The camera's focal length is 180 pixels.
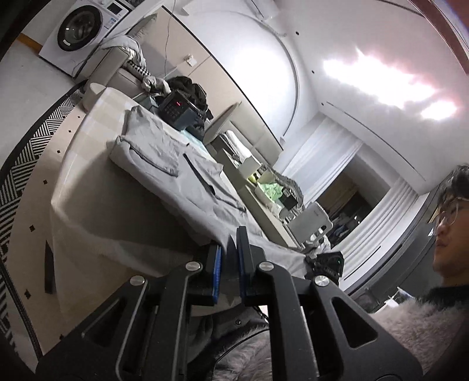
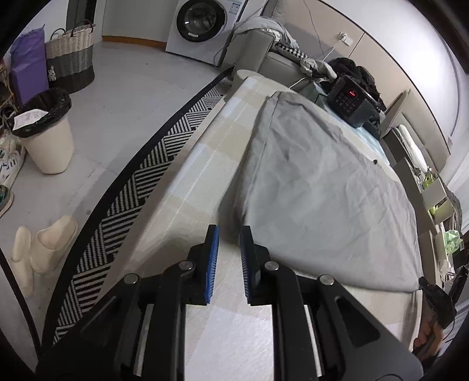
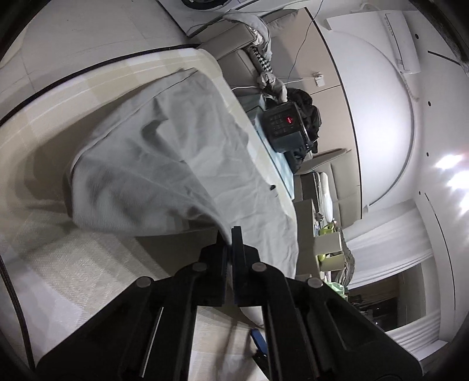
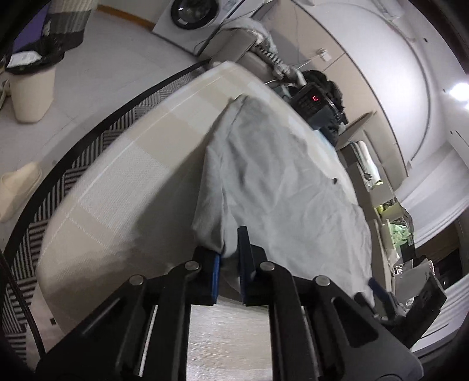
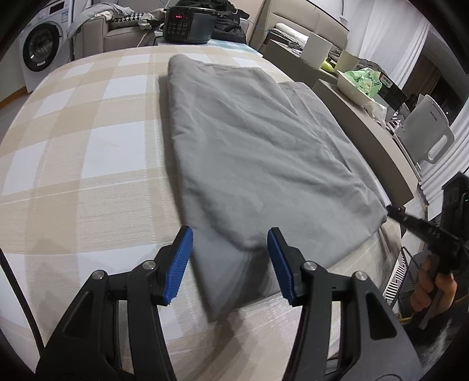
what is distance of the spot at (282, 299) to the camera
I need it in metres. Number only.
0.14
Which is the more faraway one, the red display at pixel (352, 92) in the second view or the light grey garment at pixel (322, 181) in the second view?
red display
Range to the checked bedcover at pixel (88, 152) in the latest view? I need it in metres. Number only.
0.17
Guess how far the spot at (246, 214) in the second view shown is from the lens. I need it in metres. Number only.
0.17
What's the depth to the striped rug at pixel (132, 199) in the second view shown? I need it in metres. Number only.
0.63
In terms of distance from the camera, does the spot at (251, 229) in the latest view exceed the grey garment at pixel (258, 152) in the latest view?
Nope
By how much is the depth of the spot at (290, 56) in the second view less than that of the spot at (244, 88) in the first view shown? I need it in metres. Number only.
1.73
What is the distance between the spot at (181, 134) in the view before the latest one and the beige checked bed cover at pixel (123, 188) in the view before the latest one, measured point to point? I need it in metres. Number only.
0.10
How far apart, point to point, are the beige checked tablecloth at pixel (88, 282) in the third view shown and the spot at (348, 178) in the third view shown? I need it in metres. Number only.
3.58
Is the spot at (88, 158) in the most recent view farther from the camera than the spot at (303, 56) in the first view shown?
Nope
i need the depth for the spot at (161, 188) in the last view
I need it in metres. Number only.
0.17
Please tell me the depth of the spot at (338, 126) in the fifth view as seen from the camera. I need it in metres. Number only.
0.29
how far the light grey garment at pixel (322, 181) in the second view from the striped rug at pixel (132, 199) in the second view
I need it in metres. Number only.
0.64
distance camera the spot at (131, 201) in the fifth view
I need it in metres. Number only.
0.15
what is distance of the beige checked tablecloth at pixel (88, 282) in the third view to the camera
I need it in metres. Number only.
0.10
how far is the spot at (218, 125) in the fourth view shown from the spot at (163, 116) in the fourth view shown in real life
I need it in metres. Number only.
0.08
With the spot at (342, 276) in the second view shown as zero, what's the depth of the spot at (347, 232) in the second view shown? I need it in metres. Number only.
0.04
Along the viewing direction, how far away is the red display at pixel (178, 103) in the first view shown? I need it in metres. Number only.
1.22
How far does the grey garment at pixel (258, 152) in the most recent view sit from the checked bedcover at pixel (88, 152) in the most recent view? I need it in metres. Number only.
0.21
